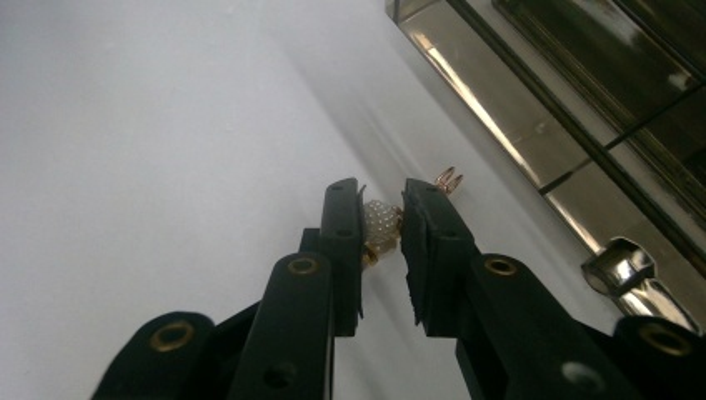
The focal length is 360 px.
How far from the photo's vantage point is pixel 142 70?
0.154 metres

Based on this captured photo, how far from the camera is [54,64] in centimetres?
15.5

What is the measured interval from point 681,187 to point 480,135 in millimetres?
73

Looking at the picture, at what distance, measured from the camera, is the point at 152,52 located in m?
0.157

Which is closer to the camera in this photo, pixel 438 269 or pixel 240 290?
pixel 438 269

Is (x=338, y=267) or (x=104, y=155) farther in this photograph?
(x=104, y=155)

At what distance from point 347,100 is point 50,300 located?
0.131m

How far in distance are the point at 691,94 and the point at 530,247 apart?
6.8 cm

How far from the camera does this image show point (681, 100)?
117 millimetres

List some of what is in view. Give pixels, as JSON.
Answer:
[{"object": "small pearl-studded gold earring", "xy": [380, 225]}]

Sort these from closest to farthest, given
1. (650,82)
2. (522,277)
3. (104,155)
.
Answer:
(522,277)
(650,82)
(104,155)

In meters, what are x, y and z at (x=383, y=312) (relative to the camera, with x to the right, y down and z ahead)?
(0.011, 0.039, 0.124)

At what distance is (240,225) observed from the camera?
0.438 feet

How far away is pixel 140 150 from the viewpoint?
0.469 feet

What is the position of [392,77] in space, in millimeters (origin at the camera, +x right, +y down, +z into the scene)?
(17, -52, 153)

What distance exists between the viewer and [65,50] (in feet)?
0.516

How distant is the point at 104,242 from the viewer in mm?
132

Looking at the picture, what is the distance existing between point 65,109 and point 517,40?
0.637 ft
